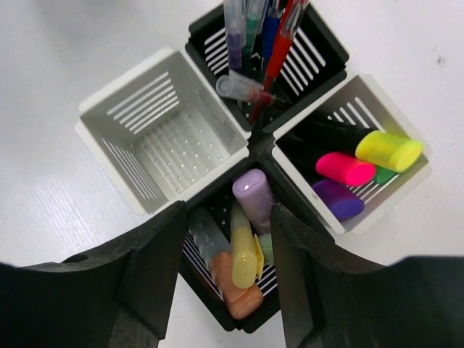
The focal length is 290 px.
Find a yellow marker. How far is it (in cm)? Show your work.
Position in the image: (242, 242)
Endpoints: (231, 245), (254, 244)
Size in pixels = √((254 − 231)² + (245 − 244)²) = 23 px
True size ≈ 1.5 cm
Depth = focal length × true size ÷ size in pixels = 290 × 1.5 ÷ 23 = 18.9 cm
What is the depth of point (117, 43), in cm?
28.1
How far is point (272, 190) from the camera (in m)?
0.190
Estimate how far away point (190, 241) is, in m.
0.217
